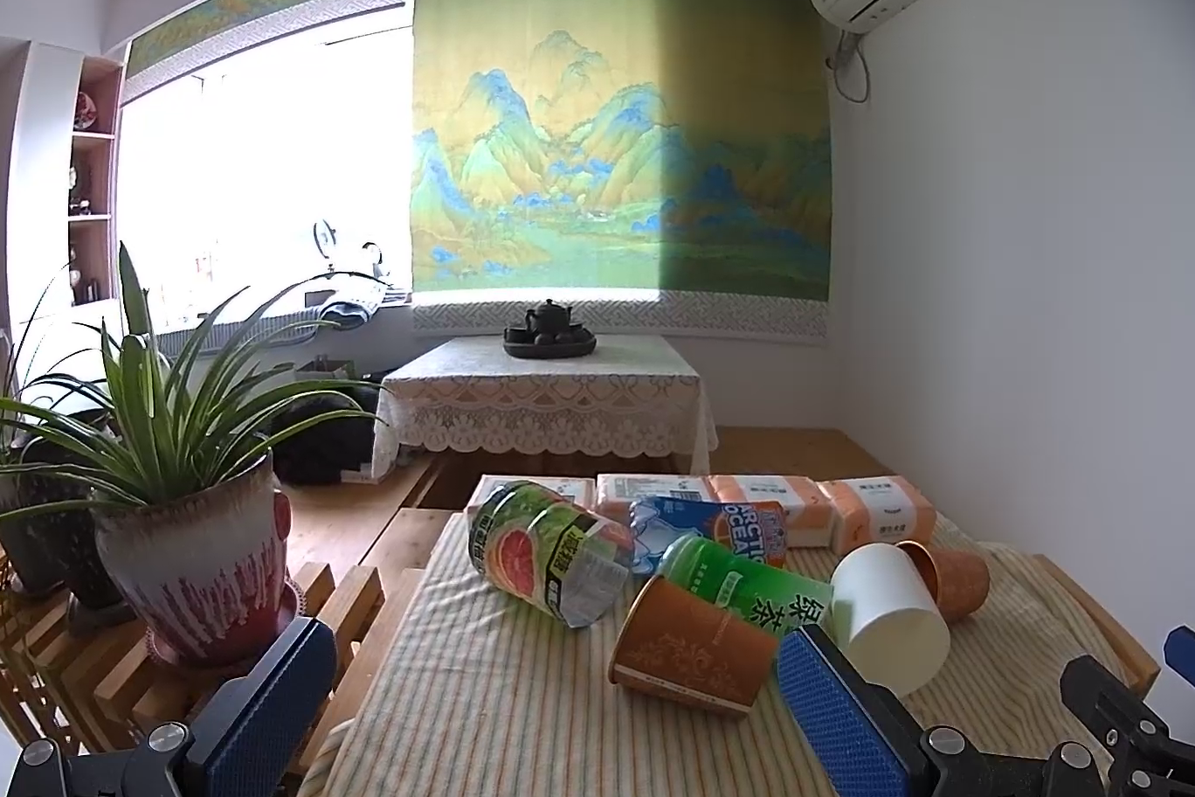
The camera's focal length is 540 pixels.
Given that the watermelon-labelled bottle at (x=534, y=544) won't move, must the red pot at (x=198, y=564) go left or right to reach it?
right
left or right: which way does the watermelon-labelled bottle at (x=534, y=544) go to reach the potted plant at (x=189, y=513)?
left
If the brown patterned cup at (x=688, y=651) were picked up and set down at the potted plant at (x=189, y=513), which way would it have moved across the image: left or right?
left
